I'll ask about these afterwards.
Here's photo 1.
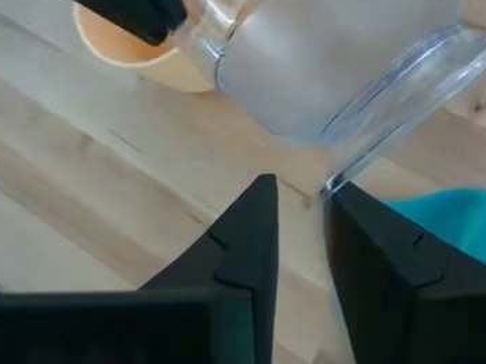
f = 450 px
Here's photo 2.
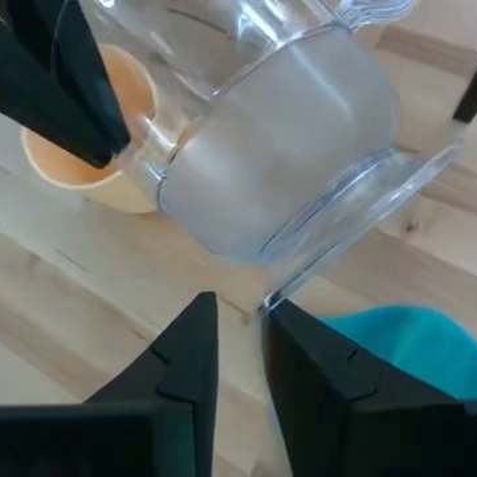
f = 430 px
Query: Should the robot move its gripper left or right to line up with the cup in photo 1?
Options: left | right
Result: left
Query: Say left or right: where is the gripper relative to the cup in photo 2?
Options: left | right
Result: right
